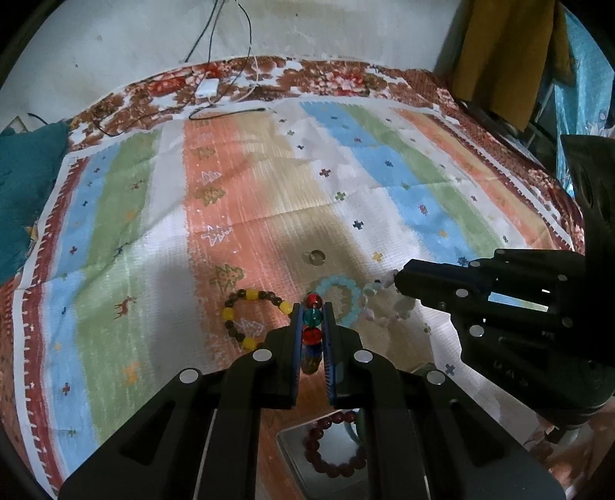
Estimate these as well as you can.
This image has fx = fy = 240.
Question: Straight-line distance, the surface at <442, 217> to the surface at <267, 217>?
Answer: 30.3 centimeters

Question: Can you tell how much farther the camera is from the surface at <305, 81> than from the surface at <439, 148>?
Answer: 9.9 centimeters

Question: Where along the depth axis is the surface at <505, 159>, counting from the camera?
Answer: 65.1 centimeters

